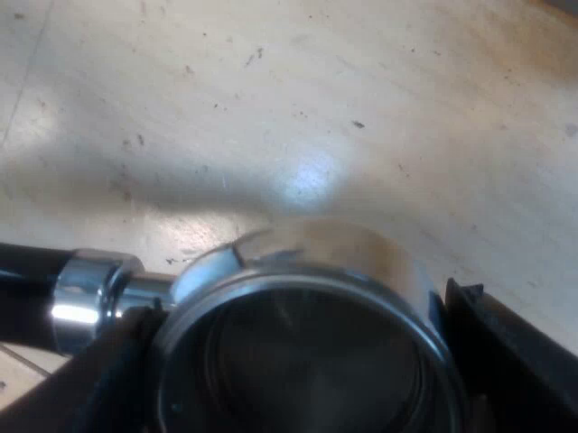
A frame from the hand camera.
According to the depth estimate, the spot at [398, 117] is 23.2 cm from the camera.
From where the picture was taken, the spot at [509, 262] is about 23.3 cm away.
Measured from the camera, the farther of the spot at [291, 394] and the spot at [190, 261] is the spot at [190, 261].
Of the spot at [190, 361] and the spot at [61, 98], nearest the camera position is the spot at [190, 361].
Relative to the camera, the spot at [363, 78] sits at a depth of 23.2 cm.
